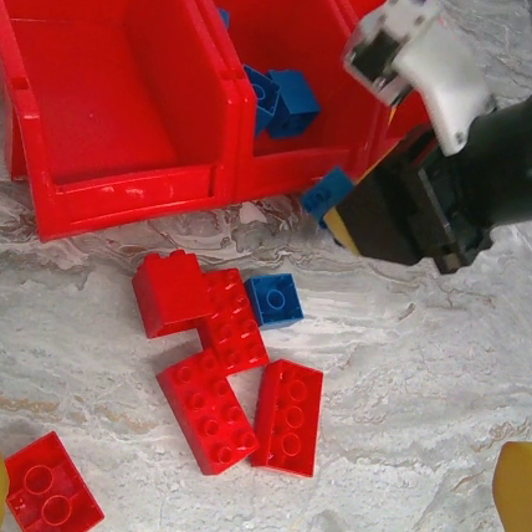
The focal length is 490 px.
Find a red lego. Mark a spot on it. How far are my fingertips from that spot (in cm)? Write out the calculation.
Where the fingertips would meet: at (247, 472), depth ≈ 9.3 cm
Red lego: at (211, 418), depth ≈ 27.1 cm
Forward = object depth - fingertip depth = 27.1 - 9.3 = 17.8 cm
Right of the fingertips ≈ -1.7 cm
Down from the fingertips ≈ 3.7 cm
Total distance = √(forward² + right² + down²) = √(17.8² + (-1.7)² + 3.7²) = 18.3 cm
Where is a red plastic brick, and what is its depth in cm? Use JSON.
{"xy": [54, 506], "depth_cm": 22.2}
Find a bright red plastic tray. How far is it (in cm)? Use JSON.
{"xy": [131, 102], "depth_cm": 33.9}
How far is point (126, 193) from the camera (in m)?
0.269
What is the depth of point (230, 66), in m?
0.282
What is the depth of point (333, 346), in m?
0.346
